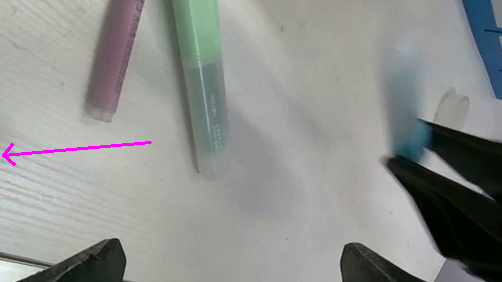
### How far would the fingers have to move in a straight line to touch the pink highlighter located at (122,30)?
About 11.5 centimeters.

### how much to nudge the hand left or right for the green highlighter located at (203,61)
Left 1.8 centimeters.

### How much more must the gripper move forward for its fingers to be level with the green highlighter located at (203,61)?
About 11.3 centimeters.

